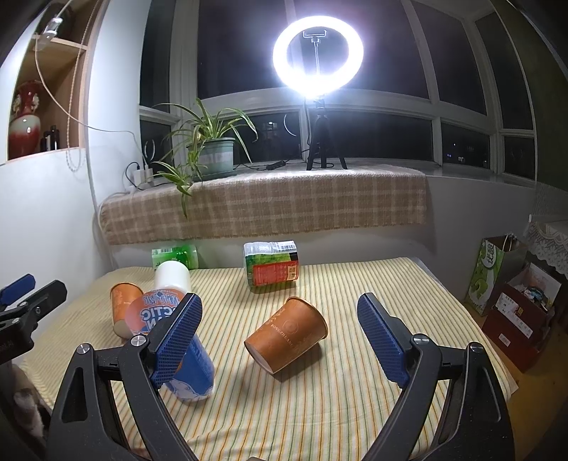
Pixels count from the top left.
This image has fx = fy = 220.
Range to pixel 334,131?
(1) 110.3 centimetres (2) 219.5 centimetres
(1) 110.3 centimetres

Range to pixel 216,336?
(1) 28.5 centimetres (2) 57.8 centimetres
(1) 28.5 centimetres

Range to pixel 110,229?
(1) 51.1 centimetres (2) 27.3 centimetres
(1) 51.1 centimetres

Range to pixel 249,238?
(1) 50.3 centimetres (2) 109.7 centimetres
(1) 50.3 centimetres

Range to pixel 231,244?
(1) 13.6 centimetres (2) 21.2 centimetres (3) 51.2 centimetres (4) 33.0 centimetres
(3) 51.2 centimetres

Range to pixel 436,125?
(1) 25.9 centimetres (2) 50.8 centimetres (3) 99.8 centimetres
(3) 99.8 centimetres

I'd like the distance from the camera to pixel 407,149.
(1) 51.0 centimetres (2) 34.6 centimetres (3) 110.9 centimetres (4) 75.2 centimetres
(3) 110.9 centimetres

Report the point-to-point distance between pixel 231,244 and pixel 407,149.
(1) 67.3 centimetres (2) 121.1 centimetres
(2) 121.1 centimetres

